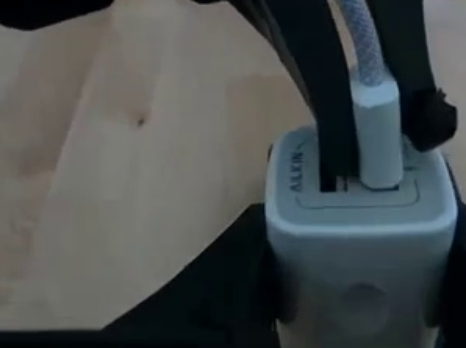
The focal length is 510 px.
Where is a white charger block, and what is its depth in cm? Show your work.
Location: (362, 241)
Opposite edges: (273, 248), (446, 254)
Apparent span = sqrt((446 - 273)**2 + (254 - 248)**2) = 173 px
True span ~ 2.9 cm
Distance from the camera = focal length * true span / apparent span = 510 * 2.9 / 173 = 8.5 cm
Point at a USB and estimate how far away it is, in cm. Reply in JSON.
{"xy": [379, 114], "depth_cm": 8.4}
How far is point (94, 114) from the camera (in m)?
0.296
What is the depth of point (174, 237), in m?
0.243
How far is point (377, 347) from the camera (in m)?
0.095
